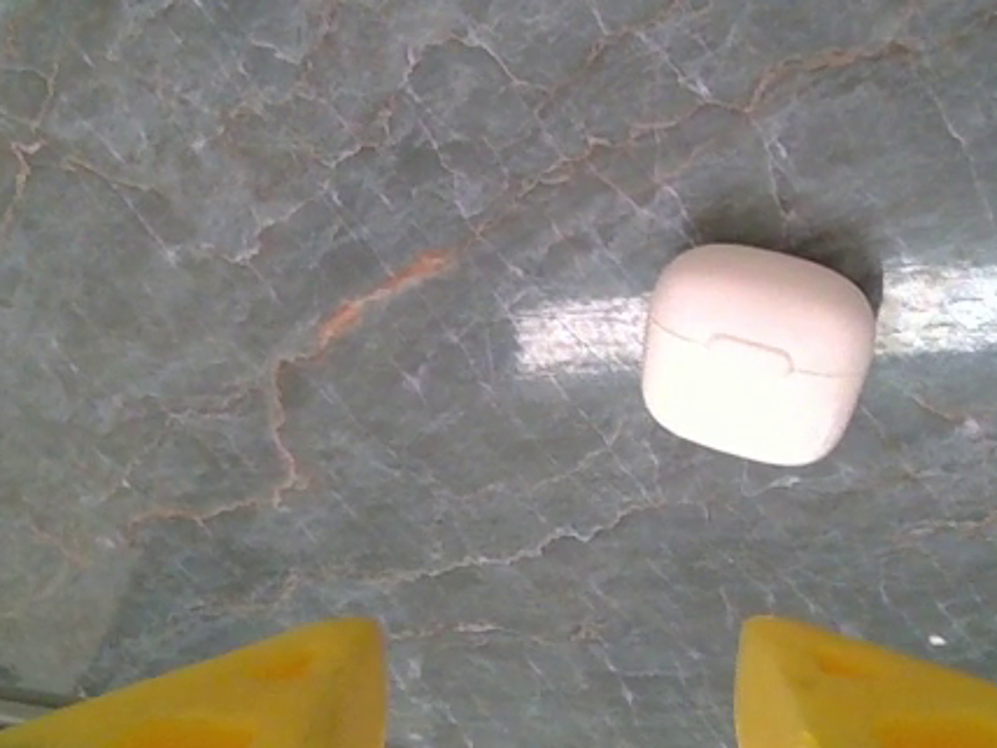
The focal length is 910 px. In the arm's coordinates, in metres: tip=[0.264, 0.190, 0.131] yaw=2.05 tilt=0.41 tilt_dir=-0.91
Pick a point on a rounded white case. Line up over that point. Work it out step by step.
Rounded white case: at (760, 353)
Where the gripper would land: (771, 248)
Error right in the image ≈ 0.001 m
Error up in the image ≈ -0.019 m
Image right, in the arm's axes = (cos(yaw), sin(yaw)) = (cos(2.05), sin(2.05)) = (-0.461, 0.887)
Image up, in the arm's axes = (-sin(yaw), cos(yaw)) = (-0.887, -0.461)
Move = error right × image right + error up × image up = 0.001 × (-0.461, 0.887) + (-0.019) × (-0.887, -0.461) = (0.016, 0.010) m
Goal = tip + move = (0.264, 0.190) + (0.016, 0.010) = (0.280, 0.200) m
Distance to move = √(0.016² + 0.010²) = 0.019 m
Already lined up (within 0.02 m)? 0.019 < 0.02, so yes
